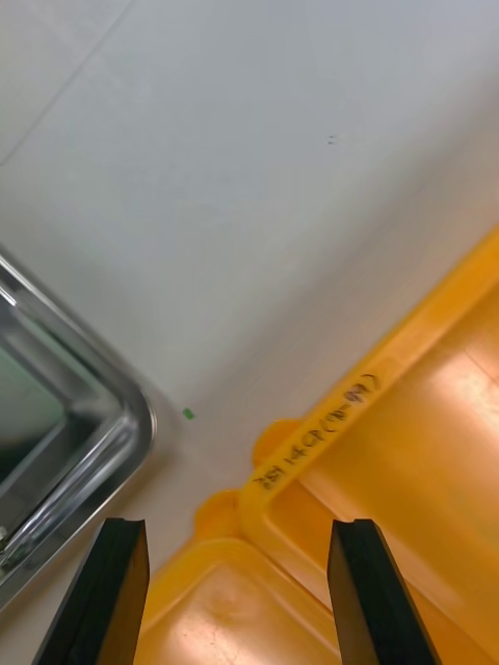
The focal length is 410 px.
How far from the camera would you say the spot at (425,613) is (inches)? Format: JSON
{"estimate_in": 10.4}

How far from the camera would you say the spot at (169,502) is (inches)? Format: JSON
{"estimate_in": 11.1}

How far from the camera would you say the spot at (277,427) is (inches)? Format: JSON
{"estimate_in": 10.4}

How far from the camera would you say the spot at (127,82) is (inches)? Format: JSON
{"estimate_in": 9.7}

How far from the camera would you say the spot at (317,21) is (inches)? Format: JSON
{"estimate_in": 9.3}

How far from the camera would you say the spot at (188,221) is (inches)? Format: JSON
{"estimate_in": 10.1}

